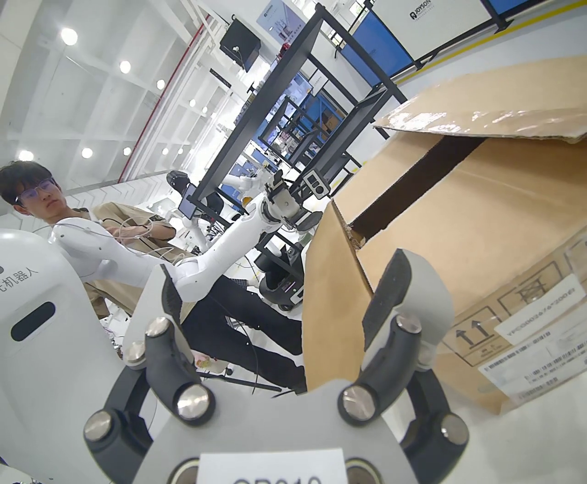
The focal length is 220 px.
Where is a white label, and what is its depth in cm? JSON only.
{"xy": [308, 466], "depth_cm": 4.6}
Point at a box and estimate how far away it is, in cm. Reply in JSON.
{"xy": [478, 184], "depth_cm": 15.3}
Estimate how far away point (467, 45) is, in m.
1.990
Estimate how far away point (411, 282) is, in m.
0.077
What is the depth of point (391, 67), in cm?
304.2
